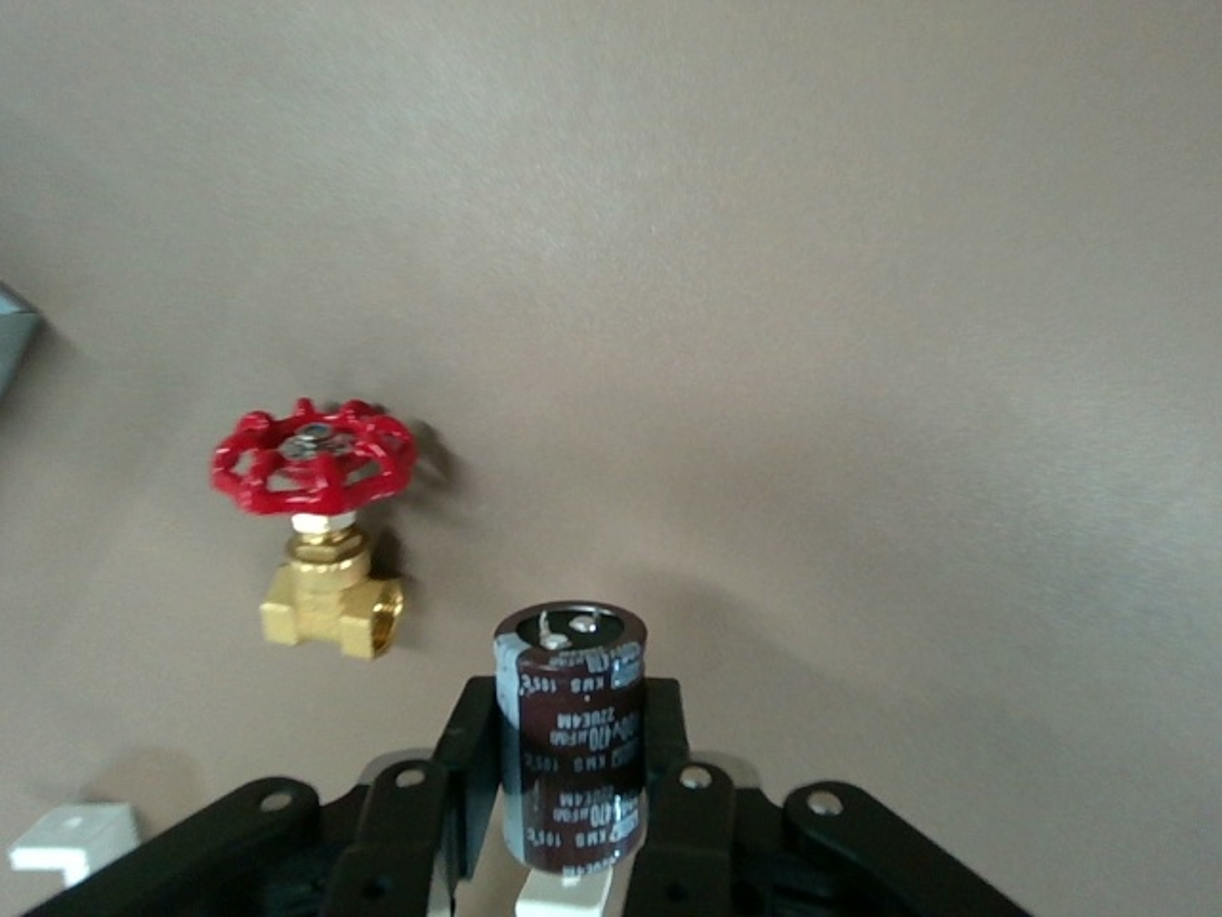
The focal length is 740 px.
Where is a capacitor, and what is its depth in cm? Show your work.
Location: (569, 734)
Opposite edges: (569, 600), (569, 877)
Size in pixels = 877 − 600 = 277 px
Real size ≈ 5.3 cm
Depth = focal length × real size / size in pixels = 740 × 5.3 / 277 = 14.2 cm
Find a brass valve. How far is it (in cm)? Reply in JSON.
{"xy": [327, 526], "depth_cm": 20.5}
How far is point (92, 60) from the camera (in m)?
0.214
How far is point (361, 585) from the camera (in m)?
0.216
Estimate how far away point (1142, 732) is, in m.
0.217
